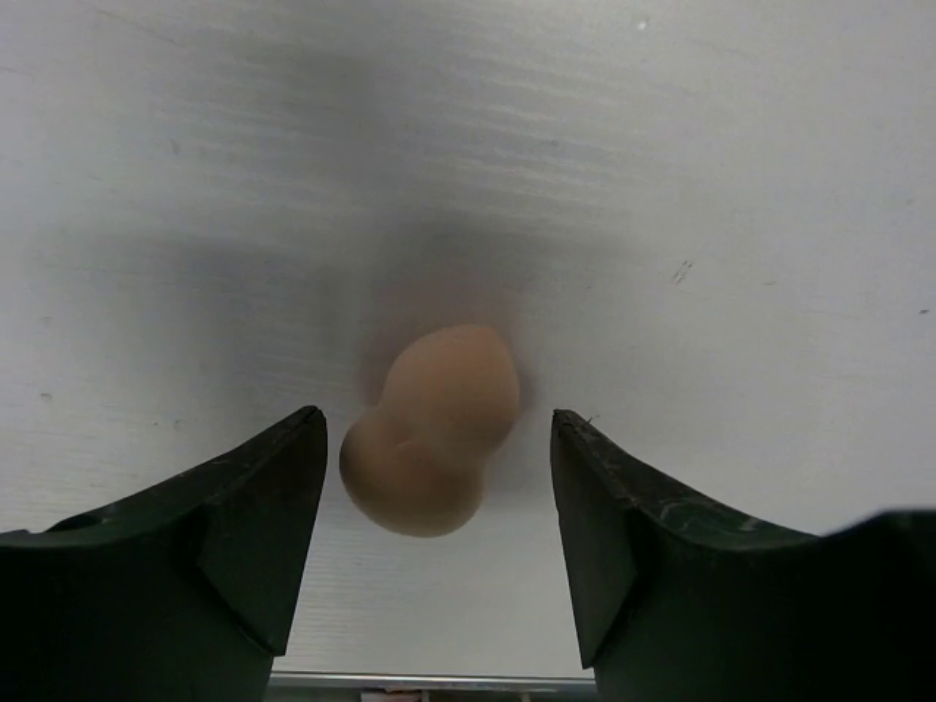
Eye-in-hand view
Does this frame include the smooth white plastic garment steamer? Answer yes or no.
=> no
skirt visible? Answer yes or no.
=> no
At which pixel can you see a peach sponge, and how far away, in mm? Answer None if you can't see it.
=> 432,435, 137 mm
